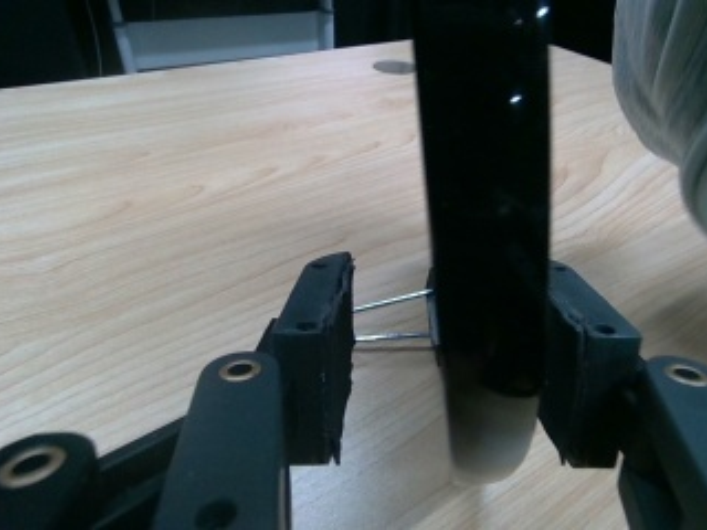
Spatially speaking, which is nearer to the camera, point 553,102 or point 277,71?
point 553,102

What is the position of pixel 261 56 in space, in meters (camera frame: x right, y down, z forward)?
(-0.313, -0.720, 1.666)

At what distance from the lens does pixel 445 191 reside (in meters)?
0.06

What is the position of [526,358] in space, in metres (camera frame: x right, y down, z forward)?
(0.026, 0.014, 0.069)

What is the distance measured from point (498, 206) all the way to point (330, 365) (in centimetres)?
4.0

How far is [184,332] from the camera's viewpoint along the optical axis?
211mm

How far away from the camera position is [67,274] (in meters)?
0.24

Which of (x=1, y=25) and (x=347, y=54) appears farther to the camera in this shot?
(x=1, y=25)

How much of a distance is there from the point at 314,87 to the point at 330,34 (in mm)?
1423

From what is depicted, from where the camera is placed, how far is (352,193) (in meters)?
0.30

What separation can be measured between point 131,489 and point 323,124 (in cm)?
35.3

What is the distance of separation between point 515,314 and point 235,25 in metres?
1.75

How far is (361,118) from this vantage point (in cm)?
39.7

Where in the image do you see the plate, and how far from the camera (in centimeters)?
(482, 166), 5.9 centimeters

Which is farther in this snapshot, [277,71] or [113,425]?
[277,71]

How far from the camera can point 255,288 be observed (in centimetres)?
23.4

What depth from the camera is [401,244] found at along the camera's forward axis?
26.4 centimetres

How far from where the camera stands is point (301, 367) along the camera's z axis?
78 millimetres
